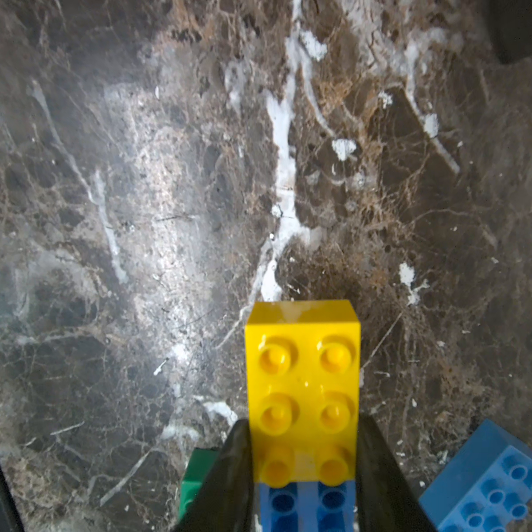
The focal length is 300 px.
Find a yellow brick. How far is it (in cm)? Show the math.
Pixel: (303, 337)
Opposite edges: (248, 395), (358, 392)
Size in the image = √((358 - 248)² + (395 - 392)²) = 110 px
Real size ≈ 3.1 cm
Depth = focal length · real size / size in the image = 300 · 3.1 / 110 = 8.5 cm
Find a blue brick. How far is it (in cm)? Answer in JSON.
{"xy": [495, 475], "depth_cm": 15.2}
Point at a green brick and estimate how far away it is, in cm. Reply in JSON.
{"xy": [203, 457], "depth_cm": 15.6}
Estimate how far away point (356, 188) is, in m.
0.135
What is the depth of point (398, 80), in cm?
12.7
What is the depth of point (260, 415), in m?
0.083
